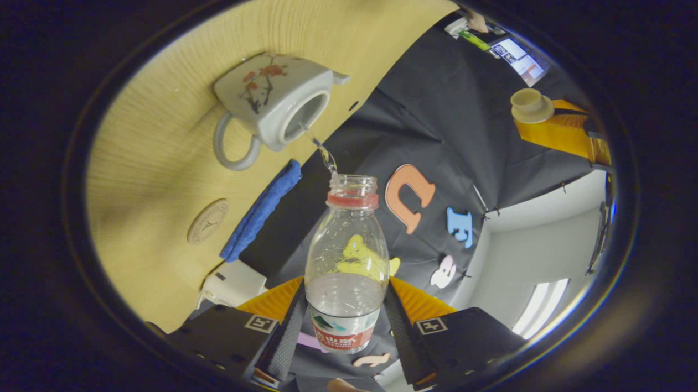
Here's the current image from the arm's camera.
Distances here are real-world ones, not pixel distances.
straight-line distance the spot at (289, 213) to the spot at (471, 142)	1071 mm
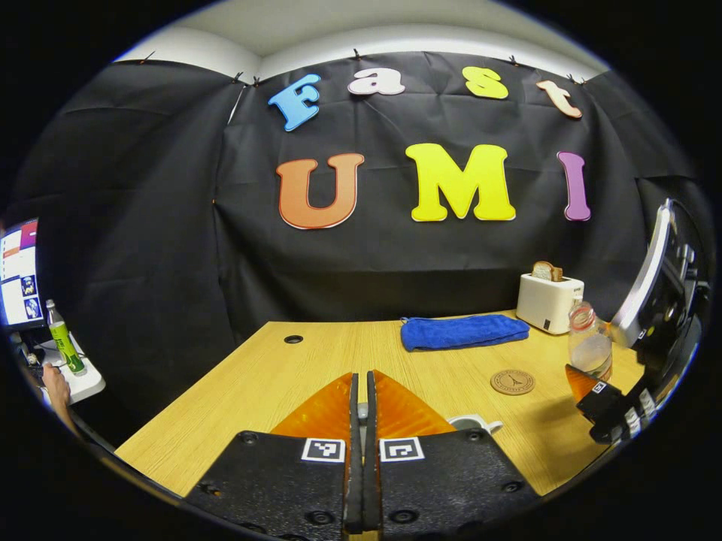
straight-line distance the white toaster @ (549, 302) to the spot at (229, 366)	815 mm
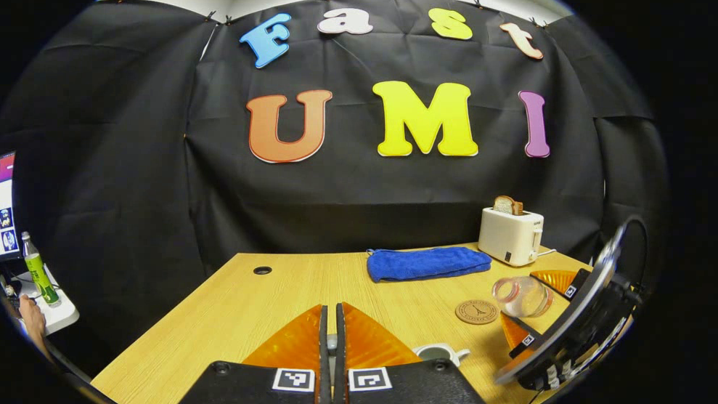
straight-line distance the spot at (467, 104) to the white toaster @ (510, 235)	511 mm
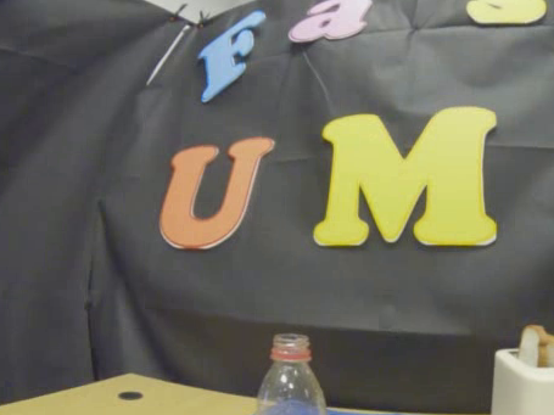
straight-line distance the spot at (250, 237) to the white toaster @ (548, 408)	712 mm
